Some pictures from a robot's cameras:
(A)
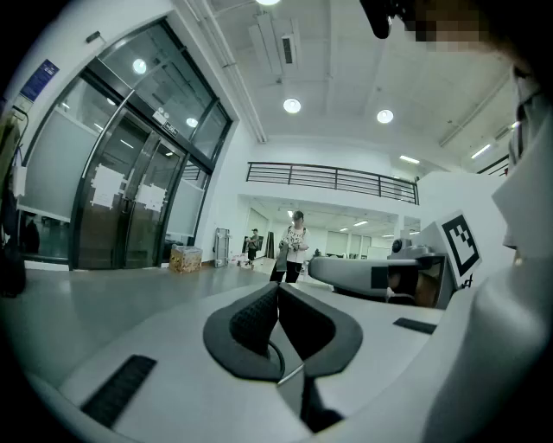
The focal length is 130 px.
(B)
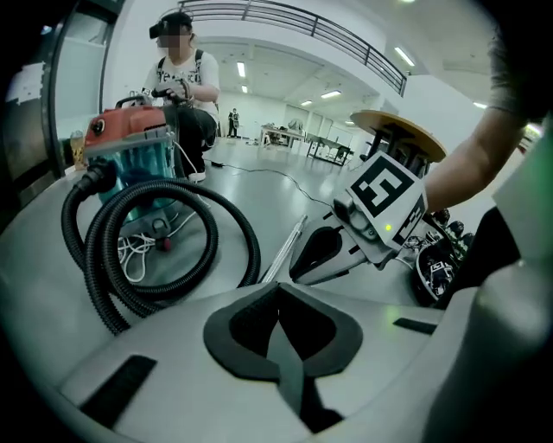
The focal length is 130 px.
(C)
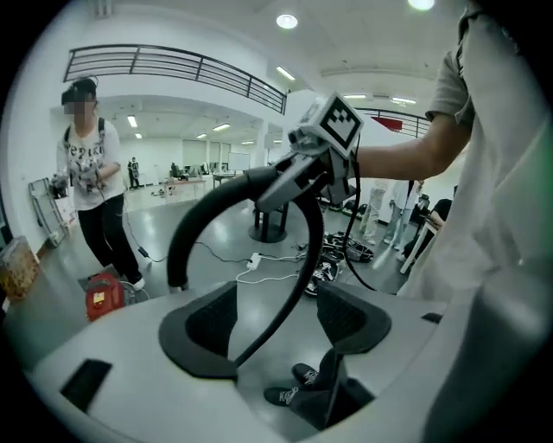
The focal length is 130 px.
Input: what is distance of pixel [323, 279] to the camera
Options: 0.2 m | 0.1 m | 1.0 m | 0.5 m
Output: 1.0 m
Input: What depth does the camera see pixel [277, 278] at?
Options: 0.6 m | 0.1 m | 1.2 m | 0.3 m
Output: 1.2 m
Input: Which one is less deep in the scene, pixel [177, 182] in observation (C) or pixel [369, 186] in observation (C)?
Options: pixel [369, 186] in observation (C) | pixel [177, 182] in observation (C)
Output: pixel [177, 182] in observation (C)
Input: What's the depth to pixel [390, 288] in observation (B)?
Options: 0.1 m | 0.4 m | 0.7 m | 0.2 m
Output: 0.4 m
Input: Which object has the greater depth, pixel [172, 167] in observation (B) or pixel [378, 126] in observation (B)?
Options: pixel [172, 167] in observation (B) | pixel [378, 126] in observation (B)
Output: pixel [378, 126] in observation (B)
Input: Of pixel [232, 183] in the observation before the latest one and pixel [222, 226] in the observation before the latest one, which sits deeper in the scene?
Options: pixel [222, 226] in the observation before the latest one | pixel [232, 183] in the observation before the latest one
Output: pixel [232, 183] in the observation before the latest one
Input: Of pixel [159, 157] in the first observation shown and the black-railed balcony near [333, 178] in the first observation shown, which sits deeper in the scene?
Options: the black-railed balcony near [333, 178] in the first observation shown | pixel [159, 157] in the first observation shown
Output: the black-railed balcony near [333, 178] in the first observation shown
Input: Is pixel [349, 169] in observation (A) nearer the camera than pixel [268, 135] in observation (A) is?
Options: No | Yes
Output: Yes
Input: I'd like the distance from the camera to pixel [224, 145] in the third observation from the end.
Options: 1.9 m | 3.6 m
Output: 3.6 m
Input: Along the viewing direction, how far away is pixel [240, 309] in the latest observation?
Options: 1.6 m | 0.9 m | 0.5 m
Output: 0.9 m
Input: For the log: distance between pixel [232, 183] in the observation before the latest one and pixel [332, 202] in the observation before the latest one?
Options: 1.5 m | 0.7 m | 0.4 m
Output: 0.7 m
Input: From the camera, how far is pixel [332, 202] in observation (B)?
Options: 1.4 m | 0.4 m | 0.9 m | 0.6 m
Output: 0.9 m
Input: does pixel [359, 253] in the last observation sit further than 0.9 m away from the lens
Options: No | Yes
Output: Yes
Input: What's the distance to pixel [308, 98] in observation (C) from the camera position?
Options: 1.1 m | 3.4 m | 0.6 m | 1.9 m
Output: 3.4 m
